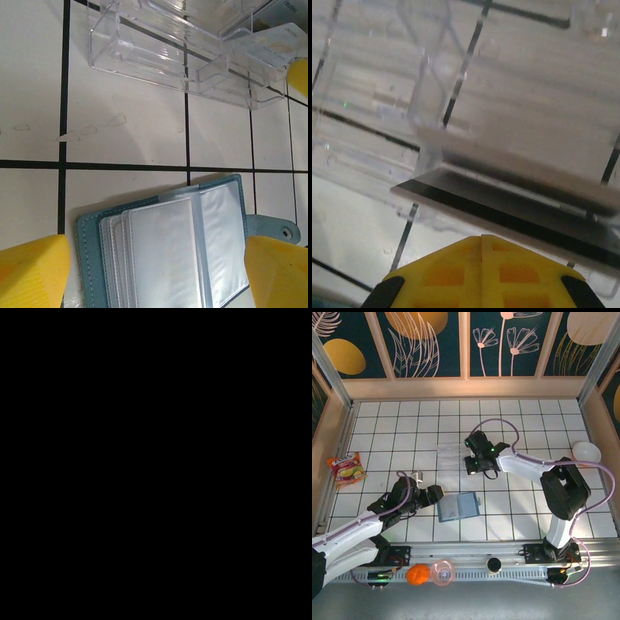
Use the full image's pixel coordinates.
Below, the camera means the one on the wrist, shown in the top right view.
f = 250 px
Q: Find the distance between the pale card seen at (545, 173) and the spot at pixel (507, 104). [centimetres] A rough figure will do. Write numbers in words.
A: nine centimetres
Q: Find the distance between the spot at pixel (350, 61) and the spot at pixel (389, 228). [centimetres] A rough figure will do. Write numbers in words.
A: eleven centimetres
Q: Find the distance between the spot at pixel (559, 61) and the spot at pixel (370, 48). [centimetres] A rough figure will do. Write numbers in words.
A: twelve centimetres
